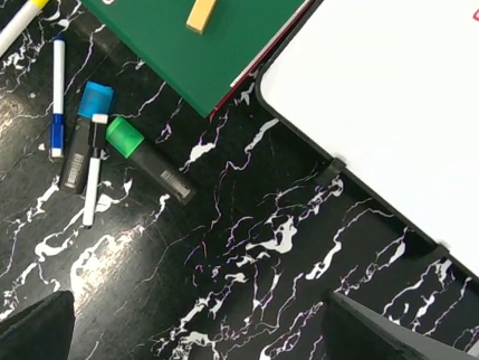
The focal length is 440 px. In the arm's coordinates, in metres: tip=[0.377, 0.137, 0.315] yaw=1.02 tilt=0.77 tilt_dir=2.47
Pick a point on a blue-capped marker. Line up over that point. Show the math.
Blue-capped marker: pixel (59, 47)
Where the gripper would land: (165, 229)
Gap right in the image ≈ -0.095 m
Gap up in the image ≈ 0.174 m
Image right, in the arm's axes = (cos(yaw), sin(yaw)) = (cos(1.02), sin(1.02)) = (0.523, 0.852)
Image up, in the arm's axes = (-sin(yaw), cos(yaw)) = (-0.852, 0.523)
Move = gap right × image right + gap up × image up = -0.095 × (0.523, 0.852) + 0.174 × (-0.852, 0.523) = (-0.198, 0.010) m
Goal = tip + move = (0.377, 0.137) + (-0.198, 0.010) = (0.179, 0.147) m
Length of the move = √((-0.198)² + 0.010²) = 0.198 m
Already lined up (within 0.02 m)? 0.198 ≥ 0.02, so no
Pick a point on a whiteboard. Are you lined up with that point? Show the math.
Whiteboard: pixel (430, 97)
Where the gripper would land: (165, 229)
Gap right in the image ≈ 0.223 m
Gap up in the image ≈ 0.115 m
Image right, in the arm's axes = (cos(yaw), sin(yaw)) = (cos(1.02), sin(1.02)) = (0.523, 0.852)
Image up, in the arm's axes = (-sin(yaw), cos(yaw)) = (-0.852, 0.523)
Move = gap right × image right + gap up × image up = 0.223 × (0.523, 0.852) + 0.115 × (-0.852, 0.523) = (0.019, 0.250) m
Goal = tip + move = (0.377, 0.137) + (0.019, 0.250) = (0.396, 0.387) m
Length of the move = √(0.019² + 0.250²) = 0.251 m
Lined up (within 0.02 m)? 0.251 ≥ 0.02, so no
